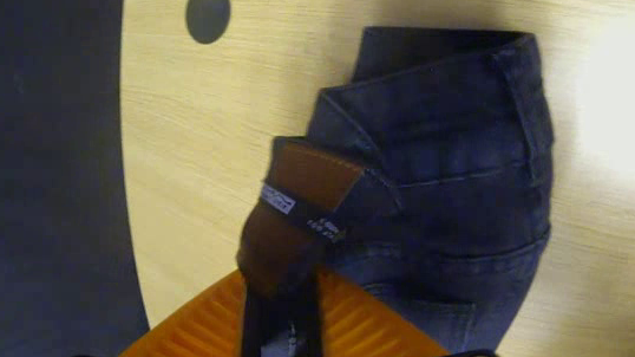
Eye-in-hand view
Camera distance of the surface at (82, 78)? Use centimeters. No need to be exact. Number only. 31
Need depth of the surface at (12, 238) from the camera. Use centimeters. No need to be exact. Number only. 27
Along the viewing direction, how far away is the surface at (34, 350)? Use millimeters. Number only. 332
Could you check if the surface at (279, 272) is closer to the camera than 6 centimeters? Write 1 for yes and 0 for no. 0
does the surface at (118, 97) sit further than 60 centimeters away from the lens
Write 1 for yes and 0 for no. 0
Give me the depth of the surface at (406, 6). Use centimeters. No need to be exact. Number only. 20
